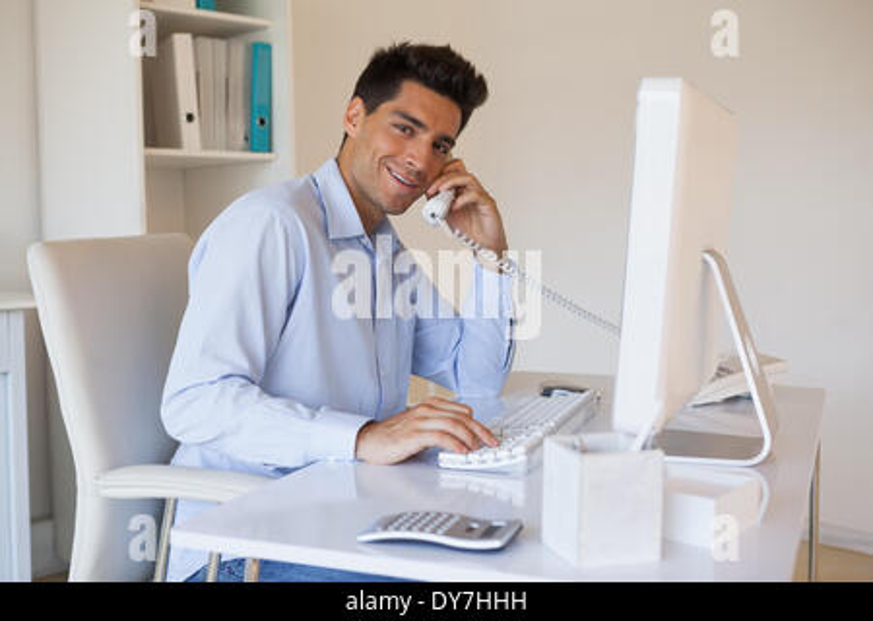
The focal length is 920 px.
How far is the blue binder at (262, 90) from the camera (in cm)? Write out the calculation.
Edge pixels: (260, 41), (260, 152)
Actual size ≈ 31.7 cm
Size in pixels = 152 - 41 = 111 px
Distance = focal length · actual size / size in pixels = 920 · 31.7 / 111 = 262.7 cm
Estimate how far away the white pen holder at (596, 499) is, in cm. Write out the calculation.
Edge pixels: (602, 432), (602, 566)
Actual size ≈ 12.2 cm
Size in pixels = 566 - 432 = 134 px
Distance = focal length · actual size / size in pixels = 920 · 12.2 / 134 = 83.8 cm
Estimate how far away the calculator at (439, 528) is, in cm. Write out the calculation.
Edge pixels: (374, 523), (517, 536)
Actual size ≈ 13.8 cm
Size in pixels = √((517 - 374)² + (536 - 523)²) = 144 px
Distance = focal length · actual size / size in pixels = 920 · 13.8 / 144 = 88.2 cm
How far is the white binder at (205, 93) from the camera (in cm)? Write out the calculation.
Edge pixels: (204, 37), (206, 150)
Actual size ≈ 31.1 cm
Size in pixels = √((206 - 204)² + (150 - 37)²) = 113 px
Distance = focal length · actual size / size in pixels = 920 · 31.1 / 113 = 253.2 cm
